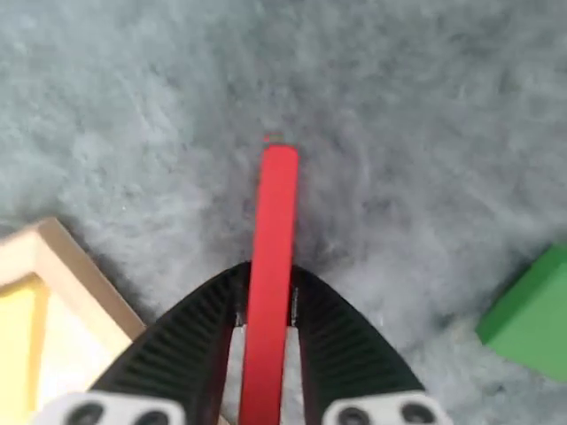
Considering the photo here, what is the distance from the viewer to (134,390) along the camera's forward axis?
0.079m

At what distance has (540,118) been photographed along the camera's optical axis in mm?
100

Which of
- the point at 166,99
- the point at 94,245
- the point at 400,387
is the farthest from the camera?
the point at 94,245

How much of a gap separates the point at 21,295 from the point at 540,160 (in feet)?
0.501

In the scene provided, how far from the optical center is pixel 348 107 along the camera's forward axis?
10.2 centimetres

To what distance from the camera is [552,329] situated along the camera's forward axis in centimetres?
11.8

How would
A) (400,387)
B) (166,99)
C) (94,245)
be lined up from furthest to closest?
(94,245) → (166,99) → (400,387)

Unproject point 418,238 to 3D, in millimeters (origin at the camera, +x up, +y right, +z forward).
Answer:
(-9, 41, 117)

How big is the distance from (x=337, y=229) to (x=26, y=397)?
0.420ft

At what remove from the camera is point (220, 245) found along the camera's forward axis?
12.3 cm

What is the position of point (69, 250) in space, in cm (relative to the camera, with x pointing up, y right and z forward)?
(-1.2, -6.1, 11.9)

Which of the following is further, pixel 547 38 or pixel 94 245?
pixel 94 245

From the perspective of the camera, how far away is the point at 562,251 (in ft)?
0.365

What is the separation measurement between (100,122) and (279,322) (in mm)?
70

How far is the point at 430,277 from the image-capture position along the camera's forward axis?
123 millimetres

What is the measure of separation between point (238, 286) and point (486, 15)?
9.0cm

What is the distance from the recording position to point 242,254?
12.4 cm

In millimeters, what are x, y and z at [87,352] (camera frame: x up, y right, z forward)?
(-52, -69, 145)

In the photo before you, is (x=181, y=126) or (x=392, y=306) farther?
(x=392, y=306)

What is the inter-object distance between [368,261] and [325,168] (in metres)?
0.033

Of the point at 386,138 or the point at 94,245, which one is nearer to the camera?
the point at 386,138

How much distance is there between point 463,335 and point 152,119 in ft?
0.383

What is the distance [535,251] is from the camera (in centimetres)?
11.6
